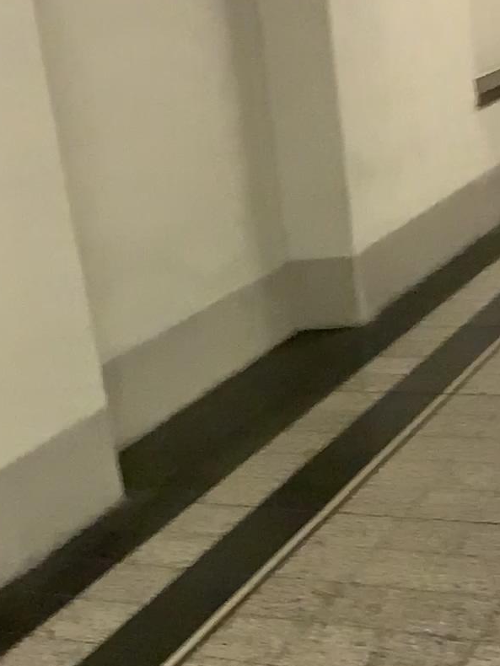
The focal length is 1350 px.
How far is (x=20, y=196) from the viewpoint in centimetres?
360

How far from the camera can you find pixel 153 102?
15.3 ft

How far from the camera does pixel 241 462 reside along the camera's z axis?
13.4 feet

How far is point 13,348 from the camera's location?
3.56 metres

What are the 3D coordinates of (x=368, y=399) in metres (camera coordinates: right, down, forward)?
(0.40, 0.22, 4.49)

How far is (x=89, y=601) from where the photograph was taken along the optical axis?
10.8 ft

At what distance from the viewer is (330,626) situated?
299 cm

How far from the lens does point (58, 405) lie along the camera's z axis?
12.3 feet

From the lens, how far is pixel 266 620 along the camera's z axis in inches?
121

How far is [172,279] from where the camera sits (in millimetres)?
4801
